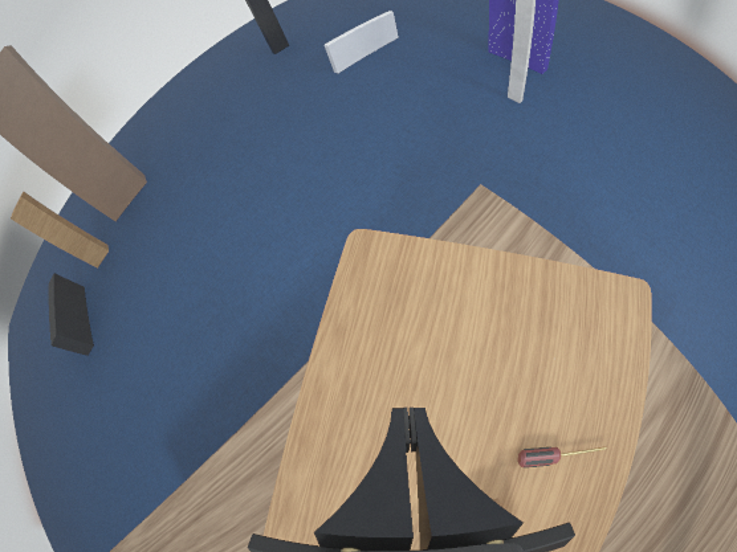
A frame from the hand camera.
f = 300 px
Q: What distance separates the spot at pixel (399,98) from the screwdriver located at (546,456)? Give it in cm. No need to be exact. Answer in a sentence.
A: The actual distance between the spot at pixel (399,98) and the screwdriver located at (546,456) is close to 163cm.
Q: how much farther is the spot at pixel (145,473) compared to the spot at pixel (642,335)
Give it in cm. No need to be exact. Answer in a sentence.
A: The distance from the camera to the spot at pixel (145,473) exceeds that to the spot at pixel (642,335) by 75cm.
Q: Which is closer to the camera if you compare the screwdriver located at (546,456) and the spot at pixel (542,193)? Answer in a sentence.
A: In the depth comparison of the screwdriver located at (546,456) and the spot at pixel (542,193), the closer one is the screwdriver located at (546,456).
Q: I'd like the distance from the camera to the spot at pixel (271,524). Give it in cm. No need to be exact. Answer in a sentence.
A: Seen from the camera, the spot at pixel (271,524) lies at a depth of 28cm.
